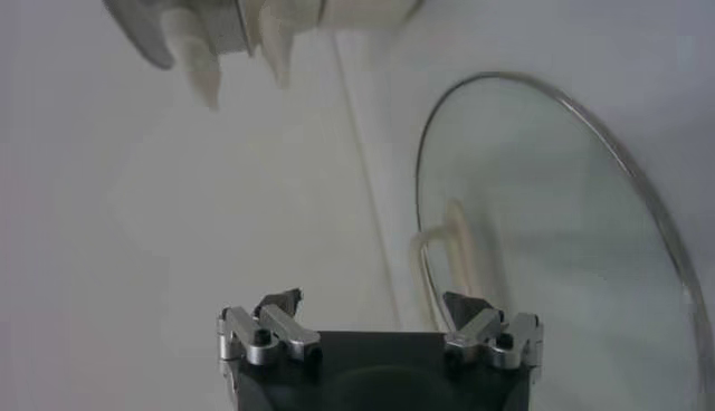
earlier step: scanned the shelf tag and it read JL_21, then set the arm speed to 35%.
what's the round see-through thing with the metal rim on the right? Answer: it looks like a glass lid for a pot or pan.
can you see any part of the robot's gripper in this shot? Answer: yes, the gripper shows at the bottom edge of the photo.
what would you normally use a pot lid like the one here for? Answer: it's normally used to cover a pot or pan while cooking.
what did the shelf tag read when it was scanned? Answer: it read JL_21
From where the camera stands, is the cover at (559, 235) or the spot at pixel (312, 112) closer? Answer: Between the cover at (559, 235) and the spot at pixel (312, 112), the one closer to the camera is the cover at (559, 235).
How big is the depth gap between the spot at pixel (498, 111) and the spot at pixel (551, 137) (centimeters)? Roughly is fine. Answer: The distance from the camera to the spot at pixel (498, 111) exceeds that to the spot at pixel (551, 137) by 4 cm.
